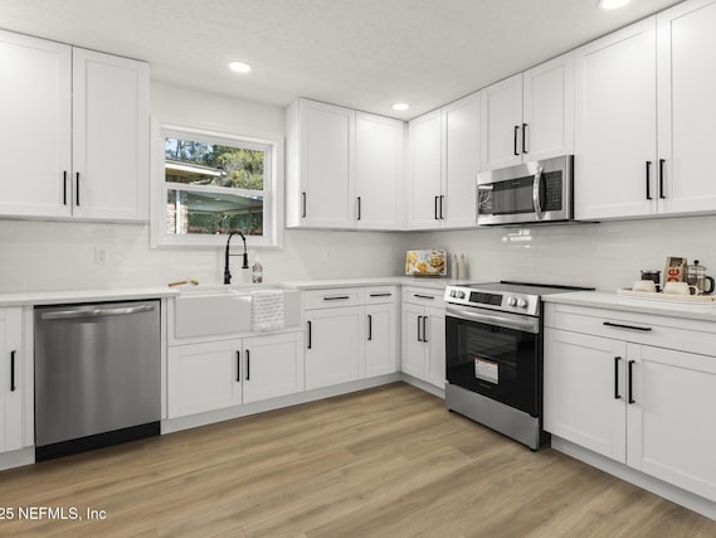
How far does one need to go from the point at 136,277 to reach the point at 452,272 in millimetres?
2694

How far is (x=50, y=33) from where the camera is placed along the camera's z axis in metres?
2.62

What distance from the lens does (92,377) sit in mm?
2568

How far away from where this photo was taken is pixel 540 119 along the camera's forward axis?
290 centimetres

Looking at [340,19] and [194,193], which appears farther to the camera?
[194,193]

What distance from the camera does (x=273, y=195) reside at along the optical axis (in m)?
3.89

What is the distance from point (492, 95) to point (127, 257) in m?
3.02

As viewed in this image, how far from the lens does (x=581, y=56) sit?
2662 millimetres

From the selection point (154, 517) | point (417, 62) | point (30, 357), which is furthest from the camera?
point (417, 62)

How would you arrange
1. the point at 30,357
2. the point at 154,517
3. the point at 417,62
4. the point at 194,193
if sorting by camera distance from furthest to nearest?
the point at 194,193, the point at 417,62, the point at 30,357, the point at 154,517

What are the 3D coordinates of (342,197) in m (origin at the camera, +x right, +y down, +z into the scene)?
(-0.13, -0.64, 3.84)

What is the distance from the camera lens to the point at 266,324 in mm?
3128

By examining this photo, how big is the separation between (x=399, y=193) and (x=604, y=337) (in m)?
2.39

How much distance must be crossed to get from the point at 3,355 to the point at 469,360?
109 inches

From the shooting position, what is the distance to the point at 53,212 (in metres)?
2.71

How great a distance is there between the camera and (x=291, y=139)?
149 inches

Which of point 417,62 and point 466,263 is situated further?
point 466,263

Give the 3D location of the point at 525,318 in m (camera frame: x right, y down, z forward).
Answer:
(1.02, 0.30, 2.58)

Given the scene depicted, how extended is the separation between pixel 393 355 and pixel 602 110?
8.05ft

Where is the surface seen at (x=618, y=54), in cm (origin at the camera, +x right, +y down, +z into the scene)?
(153, -125, 247)

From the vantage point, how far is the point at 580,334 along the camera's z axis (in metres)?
2.36

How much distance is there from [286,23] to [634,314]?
2.46 m

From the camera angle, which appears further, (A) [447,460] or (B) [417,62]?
(B) [417,62]
